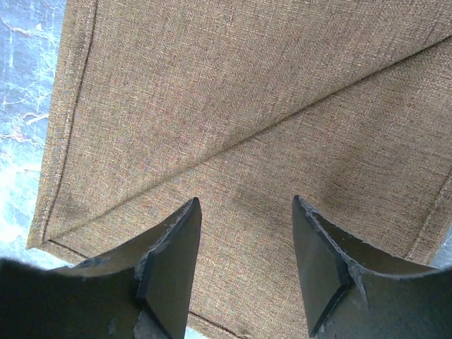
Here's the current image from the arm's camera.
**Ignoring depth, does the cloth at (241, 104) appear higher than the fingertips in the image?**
Yes.

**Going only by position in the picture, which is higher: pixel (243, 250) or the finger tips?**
In the picture, the finger tips appear higher than pixel (243, 250).

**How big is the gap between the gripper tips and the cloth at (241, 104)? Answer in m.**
About 0.057 meters straight-line.

